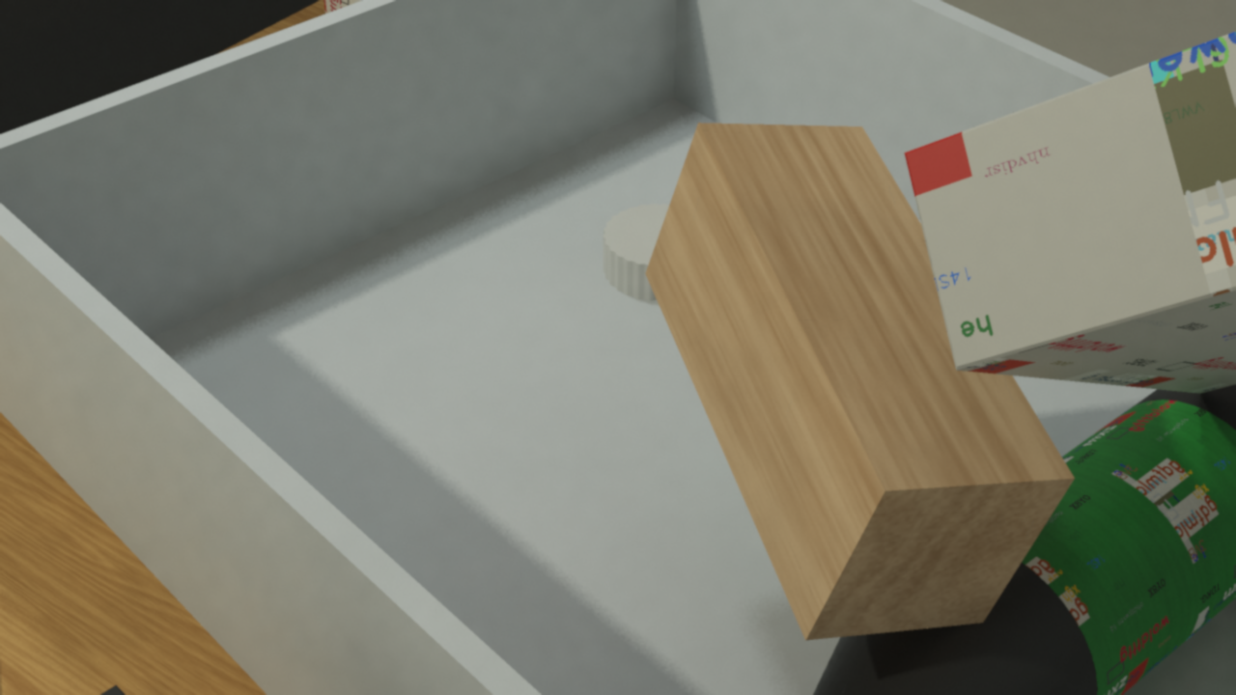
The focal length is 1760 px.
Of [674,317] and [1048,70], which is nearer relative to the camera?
[674,317]

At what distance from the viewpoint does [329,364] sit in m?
0.770

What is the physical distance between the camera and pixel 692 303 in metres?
0.595

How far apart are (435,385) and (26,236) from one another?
189 mm

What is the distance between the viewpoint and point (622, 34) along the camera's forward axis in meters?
0.899

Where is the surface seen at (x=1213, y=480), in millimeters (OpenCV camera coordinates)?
(205, 46, 607)

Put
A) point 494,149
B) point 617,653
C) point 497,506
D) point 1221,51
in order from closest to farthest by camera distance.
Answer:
point 1221,51
point 617,653
point 497,506
point 494,149

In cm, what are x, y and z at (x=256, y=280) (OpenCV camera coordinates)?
(-16.6, -3.1, 81.0)

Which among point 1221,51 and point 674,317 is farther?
point 674,317

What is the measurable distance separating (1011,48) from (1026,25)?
234.8cm

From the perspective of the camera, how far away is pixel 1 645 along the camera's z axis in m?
0.645

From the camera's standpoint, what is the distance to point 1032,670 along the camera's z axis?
0.549 meters

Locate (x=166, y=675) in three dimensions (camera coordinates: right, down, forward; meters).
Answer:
(-0.162, 0.118, 0.634)

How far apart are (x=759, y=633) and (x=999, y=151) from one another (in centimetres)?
25.2

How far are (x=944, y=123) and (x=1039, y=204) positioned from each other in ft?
1.202

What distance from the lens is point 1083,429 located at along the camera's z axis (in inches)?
29.05

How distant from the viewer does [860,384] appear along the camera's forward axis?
51.2 centimetres

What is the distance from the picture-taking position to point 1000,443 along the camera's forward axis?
0.508 m

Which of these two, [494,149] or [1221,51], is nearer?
[1221,51]

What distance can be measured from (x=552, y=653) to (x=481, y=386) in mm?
156

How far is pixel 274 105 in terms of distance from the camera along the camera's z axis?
0.770 meters

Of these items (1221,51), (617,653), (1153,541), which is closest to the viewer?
(1221,51)

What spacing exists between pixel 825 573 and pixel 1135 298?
132 mm
